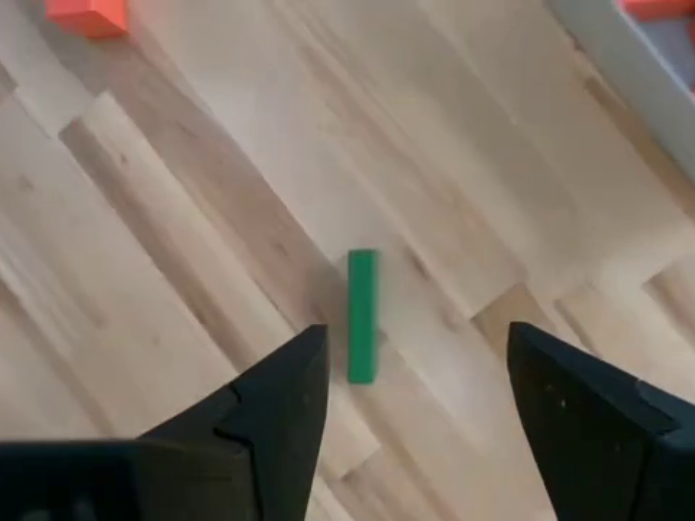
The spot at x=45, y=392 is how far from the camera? It's about 32.0 centimetres away.
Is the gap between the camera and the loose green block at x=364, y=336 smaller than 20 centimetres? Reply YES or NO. NO
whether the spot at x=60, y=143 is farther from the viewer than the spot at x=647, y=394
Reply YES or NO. YES
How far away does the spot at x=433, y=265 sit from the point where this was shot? About 28.2 centimetres from the camera.
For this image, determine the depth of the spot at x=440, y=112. It's about 27.7 centimetres away.
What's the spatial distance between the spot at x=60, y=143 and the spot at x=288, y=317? Just about 18.4 centimetres.
